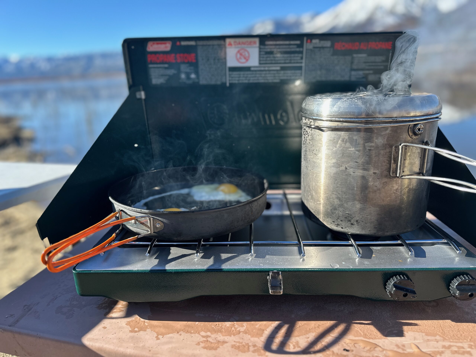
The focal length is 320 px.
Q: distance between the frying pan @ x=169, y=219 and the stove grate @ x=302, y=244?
16.0 centimetres
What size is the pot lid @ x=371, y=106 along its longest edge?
15.2 centimetres
